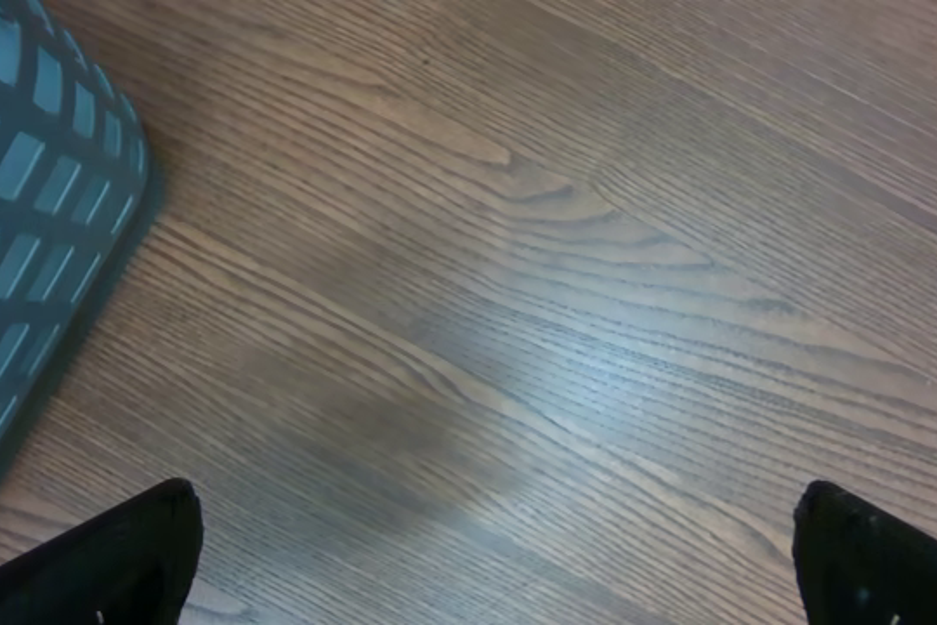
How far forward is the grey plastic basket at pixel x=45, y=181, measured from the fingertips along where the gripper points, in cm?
approximately 13.1 centimetres

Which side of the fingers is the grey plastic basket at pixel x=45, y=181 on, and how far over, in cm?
16.1 centimetres left

